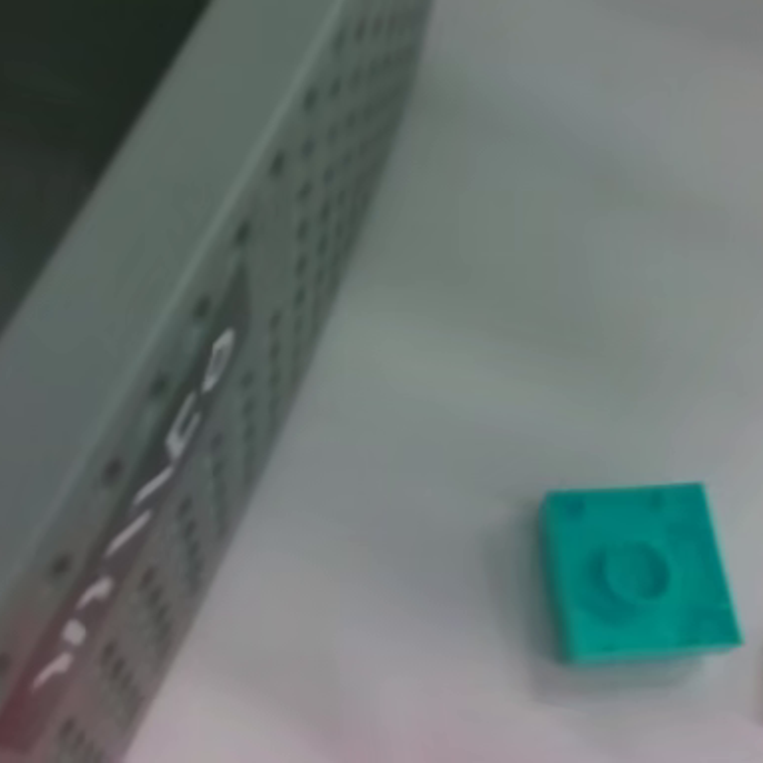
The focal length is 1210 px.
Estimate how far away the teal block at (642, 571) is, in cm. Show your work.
Physical span ≈ 3.3 cm
Edge pixels: (546, 583), (722, 562)
Span in the image = sqrt((722 - 546)^2 + (583 - 562)^2) = 177 px
Distance = focal length * physical span / span in the image = 1210 * 3.3 / 177 = 22.6 cm
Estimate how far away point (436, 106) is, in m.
0.29
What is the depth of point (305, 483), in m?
0.24
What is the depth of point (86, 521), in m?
0.12
